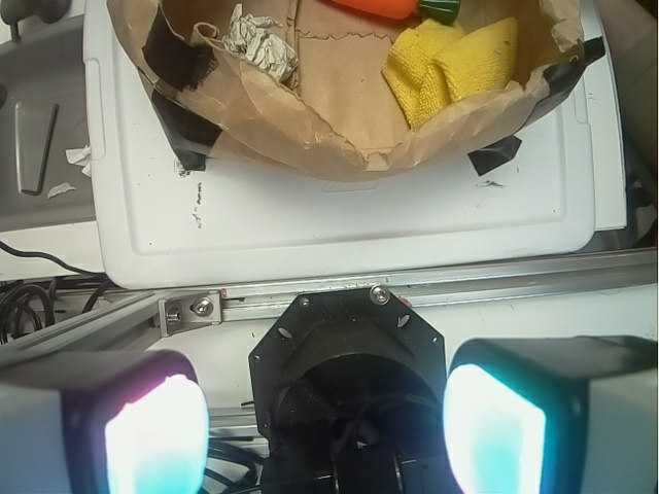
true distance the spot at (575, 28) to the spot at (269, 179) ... 256 mm.
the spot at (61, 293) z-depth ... 397 mm.
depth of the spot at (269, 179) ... 332 mm.
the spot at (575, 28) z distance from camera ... 173 mm.
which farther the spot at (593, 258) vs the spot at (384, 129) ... The spot at (593, 258).
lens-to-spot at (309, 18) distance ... 277 mm.
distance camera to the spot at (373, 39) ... 278 mm.
